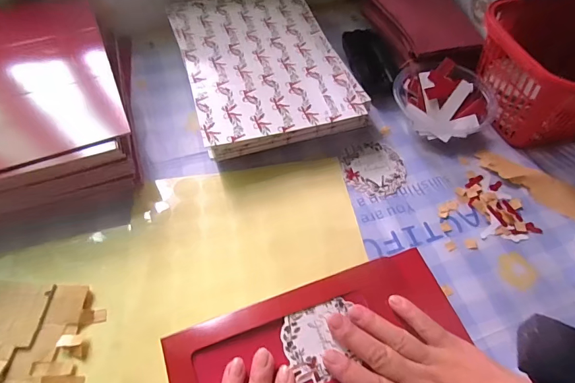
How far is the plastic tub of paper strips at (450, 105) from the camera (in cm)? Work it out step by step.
Edge pixels: (394, 99), (494, 99)
Real span ~ 11.9 cm
Span in pixels = 494 - 394 = 100 px
Focal length ~ 380 px
Depth = focal length * real span / span in pixels = 380 * 11.9 / 100 = 45.2 cm
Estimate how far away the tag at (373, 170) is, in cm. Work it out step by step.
Edge pixels: (342, 170), (406, 170)
Real span ~ 7.0 cm
Span in pixels = 406 - 342 = 64 px
Depth = focal length * real span / span in pixels = 380 * 7.0 / 64 = 41.6 cm
